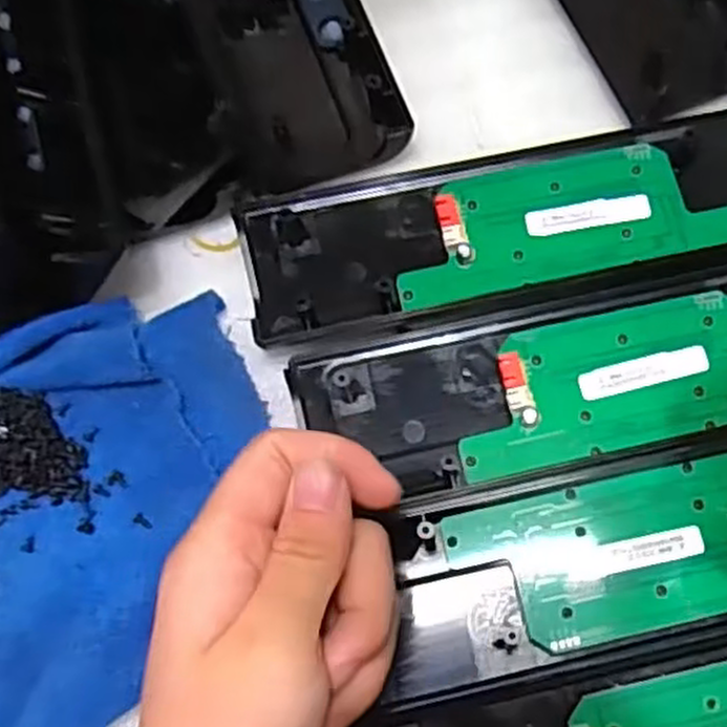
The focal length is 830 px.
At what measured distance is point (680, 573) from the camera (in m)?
0.27

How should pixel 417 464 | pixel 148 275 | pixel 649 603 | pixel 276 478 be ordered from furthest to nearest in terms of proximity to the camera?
pixel 148 275
pixel 417 464
pixel 649 603
pixel 276 478

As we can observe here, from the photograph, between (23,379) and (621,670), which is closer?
(621,670)

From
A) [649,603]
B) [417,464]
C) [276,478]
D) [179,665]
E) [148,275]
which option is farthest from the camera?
[148,275]

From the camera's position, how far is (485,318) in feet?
1.05

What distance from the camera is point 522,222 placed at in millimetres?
326

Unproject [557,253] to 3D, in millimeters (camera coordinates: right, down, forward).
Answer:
(78, -42, 321)

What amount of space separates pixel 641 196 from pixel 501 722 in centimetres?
20.6

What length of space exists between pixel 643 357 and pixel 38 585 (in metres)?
0.23

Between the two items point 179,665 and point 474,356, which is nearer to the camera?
point 179,665

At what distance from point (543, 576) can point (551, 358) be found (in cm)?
8.1

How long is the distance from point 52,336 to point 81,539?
2.92 inches

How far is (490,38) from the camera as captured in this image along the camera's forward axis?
1.216ft

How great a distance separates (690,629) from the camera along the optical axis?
264 mm

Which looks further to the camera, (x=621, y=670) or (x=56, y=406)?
(x=56, y=406)

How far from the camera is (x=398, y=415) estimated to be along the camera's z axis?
1.022ft

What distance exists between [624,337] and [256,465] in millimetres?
148

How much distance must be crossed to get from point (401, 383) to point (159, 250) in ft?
0.36

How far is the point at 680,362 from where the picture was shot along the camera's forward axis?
0.972ft

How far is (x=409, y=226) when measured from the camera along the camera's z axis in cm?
34.2

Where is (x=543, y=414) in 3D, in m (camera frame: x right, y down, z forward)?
(0.068, 0.020, 0.296)

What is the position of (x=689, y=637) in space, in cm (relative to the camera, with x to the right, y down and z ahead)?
(11.3, 9.5, 26.3)

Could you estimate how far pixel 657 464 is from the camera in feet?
0.94
